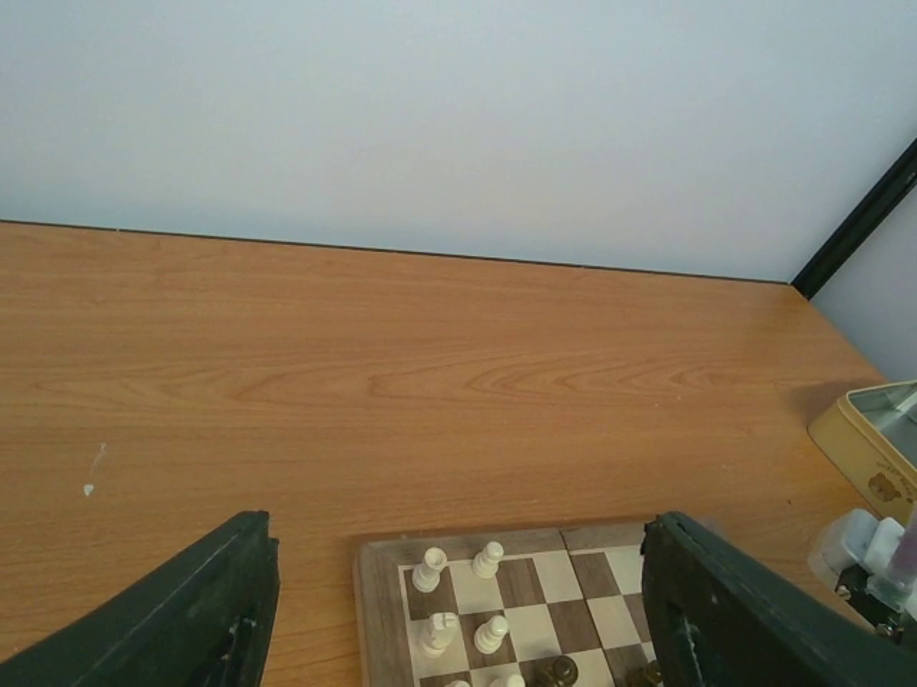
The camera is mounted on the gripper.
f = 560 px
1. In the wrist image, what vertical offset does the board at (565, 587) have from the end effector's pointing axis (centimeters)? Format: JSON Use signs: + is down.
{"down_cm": 22.7}
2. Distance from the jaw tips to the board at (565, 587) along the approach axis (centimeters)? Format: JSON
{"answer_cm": 19.6}
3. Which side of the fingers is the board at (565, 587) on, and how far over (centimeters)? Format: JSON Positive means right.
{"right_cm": 7.0}
